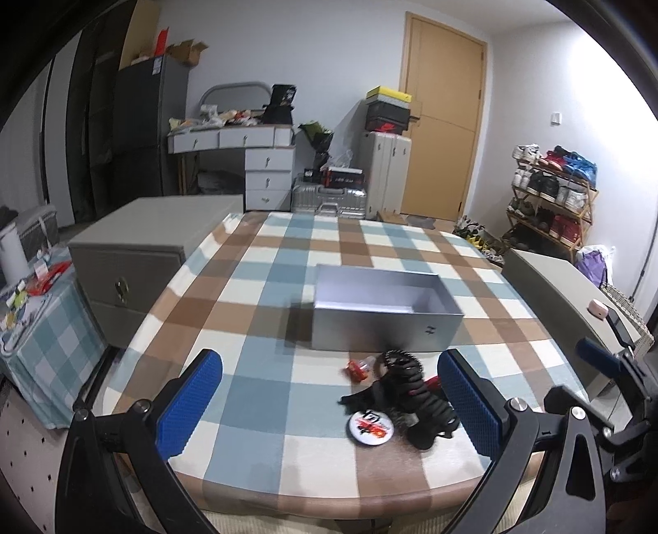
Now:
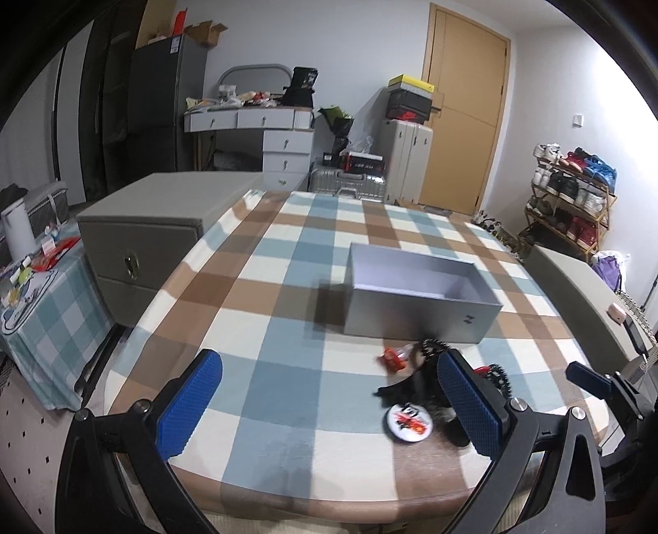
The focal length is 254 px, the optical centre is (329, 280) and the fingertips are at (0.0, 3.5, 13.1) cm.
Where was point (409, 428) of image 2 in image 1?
[370, 432]
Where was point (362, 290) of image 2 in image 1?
[325, 309]
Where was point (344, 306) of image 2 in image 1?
[312, 323]
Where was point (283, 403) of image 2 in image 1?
[256, 412]
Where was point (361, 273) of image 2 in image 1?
[326, 293]
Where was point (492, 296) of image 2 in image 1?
[455, 306]
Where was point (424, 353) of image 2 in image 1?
[385, 364]
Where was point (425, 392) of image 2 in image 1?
[384, 400]
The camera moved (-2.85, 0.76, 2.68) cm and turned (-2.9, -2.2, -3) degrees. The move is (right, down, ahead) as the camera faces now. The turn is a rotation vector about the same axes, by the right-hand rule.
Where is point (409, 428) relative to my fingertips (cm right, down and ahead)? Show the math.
Same point in image 1: (370, 432)
Lens distortion: too large to triangulate
Depth ≈ 17.9 cm
Right of the camera ≈ 6.7 cm
Down from the camera ≈ 12.4 cm
From the fingertips = (right, down, depth) − fingertips = (6.7, 12.4, 17.9) − (0.0, 3.5, 13.1) = (6.7, 8.9, 4.8) cm
Would the fingertips close on that exact spot? no
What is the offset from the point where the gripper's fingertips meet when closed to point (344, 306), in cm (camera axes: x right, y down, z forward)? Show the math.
Same point in image 1: (312, 323)
Lens distortion: small
Corrected for the turn = (312, 323) rotated by (2.9, 2.2, 3) degrees = (320, 309)
Shift in x = 320 − 344 = -24 px
Pixels from centre = 320 − 329 = -9 px
Depth = (focal length × move right − pixels from centre × move ahead) / shift = (254 × (-2.85) − (-9) × 2.68) / (-24) = (-723.9 − (-24.12)) / (-24) = -699.78 / (-24) = 29.2 cm
Right of the camera = (x − centre x) × depth / focal length = (344 − 329) × 29.2 / 254 = 1.7 cm
Down from the camera = (y − centre y) × depth / focal length = (306 − 280) × 29.2 / 254 = 3.0 cm
From the fingertips = (right, down, depth) − fingertips = (1.7, 3.0, 29.2) − (0.0, 3.5, 13.1) = (1.7, -0.5, 16.1) cm
Would the fingertips close on that exact spot? no
